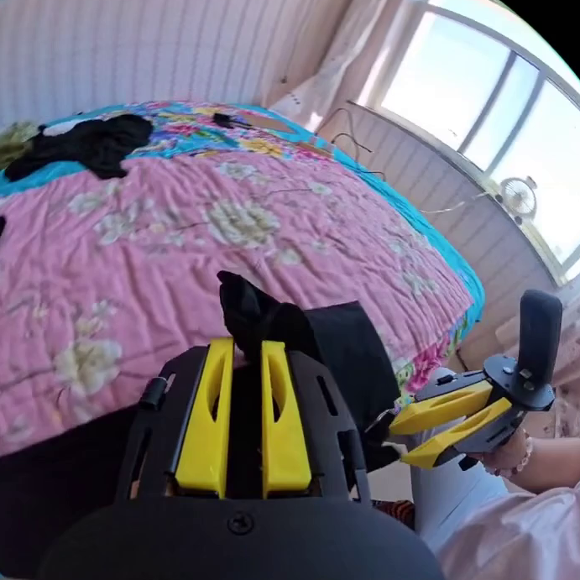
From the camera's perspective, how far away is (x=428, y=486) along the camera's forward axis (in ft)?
1.11

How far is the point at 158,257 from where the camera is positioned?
0.42 meters

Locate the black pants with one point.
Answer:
[339, 347]

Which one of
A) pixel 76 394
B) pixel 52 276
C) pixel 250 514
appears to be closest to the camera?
pixel 250 514

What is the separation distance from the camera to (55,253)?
330 mm

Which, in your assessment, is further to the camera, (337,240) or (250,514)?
(337,240)

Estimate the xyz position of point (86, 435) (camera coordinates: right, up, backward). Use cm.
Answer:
(-25.4, -17.2, -18.2)

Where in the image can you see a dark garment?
(87, 143)

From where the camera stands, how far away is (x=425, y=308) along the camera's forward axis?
628 mm

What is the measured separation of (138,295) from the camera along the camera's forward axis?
1.154 ft

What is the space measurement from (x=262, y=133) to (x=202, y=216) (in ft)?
3.06

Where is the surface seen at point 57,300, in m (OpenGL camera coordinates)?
(-0.391, 0.004, -0.276)

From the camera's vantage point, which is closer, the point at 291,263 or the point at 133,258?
the point at 133,258

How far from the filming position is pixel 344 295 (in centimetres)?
52.1

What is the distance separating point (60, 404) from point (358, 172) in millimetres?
1445

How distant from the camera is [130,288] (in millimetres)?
353

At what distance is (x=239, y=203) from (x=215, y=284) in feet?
0.98

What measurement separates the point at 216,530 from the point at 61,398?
13.77 inches

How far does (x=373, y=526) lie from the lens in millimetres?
37
